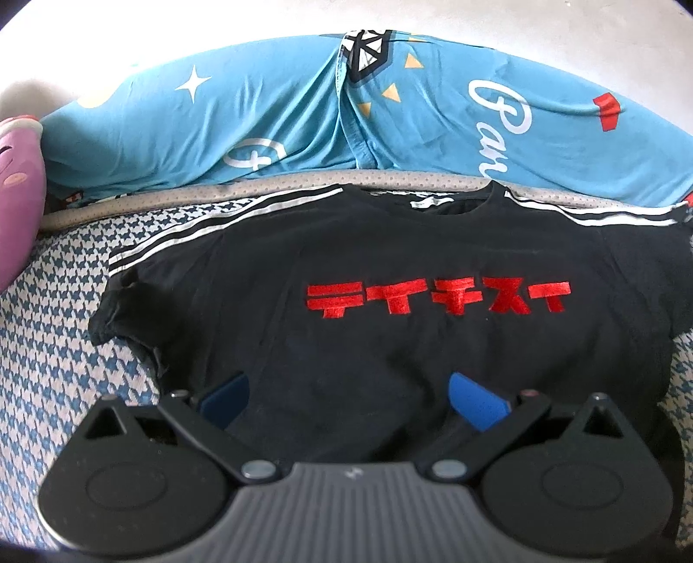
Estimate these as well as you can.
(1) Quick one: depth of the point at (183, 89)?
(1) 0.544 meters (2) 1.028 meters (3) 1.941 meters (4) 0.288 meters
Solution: (4) 0.288 meters
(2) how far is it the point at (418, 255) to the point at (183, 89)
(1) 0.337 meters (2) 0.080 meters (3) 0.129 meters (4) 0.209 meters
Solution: (1) 0.337 meters
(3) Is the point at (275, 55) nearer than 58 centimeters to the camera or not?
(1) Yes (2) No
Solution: (1) Yes
